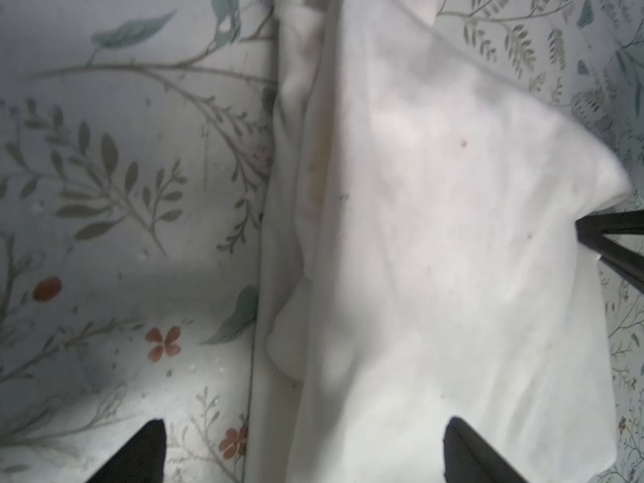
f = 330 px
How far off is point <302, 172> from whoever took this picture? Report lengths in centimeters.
Roughly 11.8 cm.
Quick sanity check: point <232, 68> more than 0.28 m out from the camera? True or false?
False.
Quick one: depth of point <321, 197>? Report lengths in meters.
Roughly 0.115 m.
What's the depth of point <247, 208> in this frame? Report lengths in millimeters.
Roughly 129 mm.
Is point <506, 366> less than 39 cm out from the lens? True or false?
True.
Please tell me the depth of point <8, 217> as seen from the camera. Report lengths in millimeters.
Roughly 89 mm.
